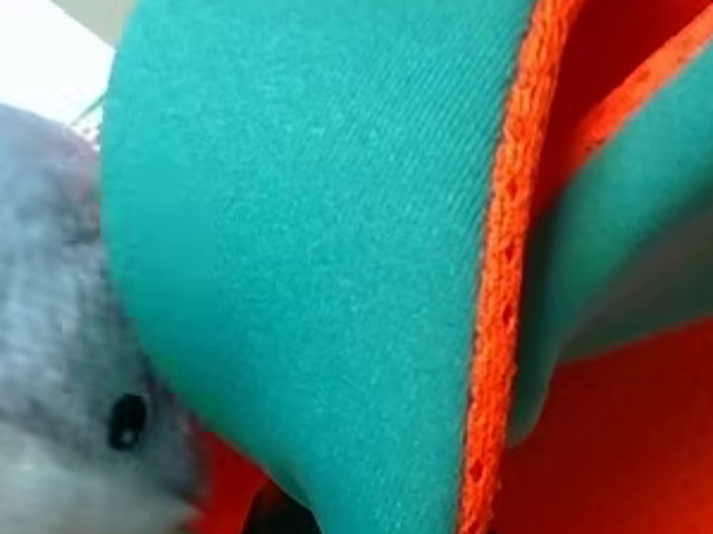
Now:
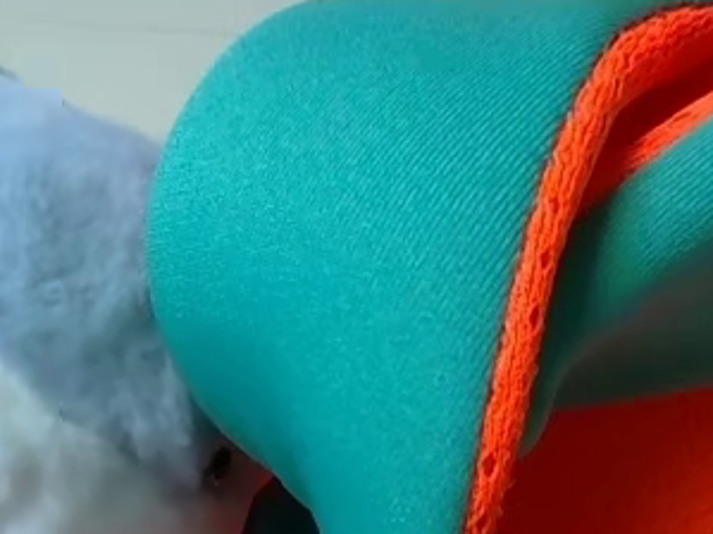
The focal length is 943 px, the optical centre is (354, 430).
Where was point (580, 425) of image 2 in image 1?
hidden
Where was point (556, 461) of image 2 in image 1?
hidden
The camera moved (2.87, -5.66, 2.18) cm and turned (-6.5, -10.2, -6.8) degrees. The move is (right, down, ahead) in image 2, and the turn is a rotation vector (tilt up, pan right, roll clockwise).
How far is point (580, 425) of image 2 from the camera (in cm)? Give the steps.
In image 1: hidden, so can't triangulate
Depth ≈ 14.0 cm
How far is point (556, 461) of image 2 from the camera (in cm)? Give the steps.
In image 1: hidden, so can't triangulate
Depth ≈ 14.2 cm
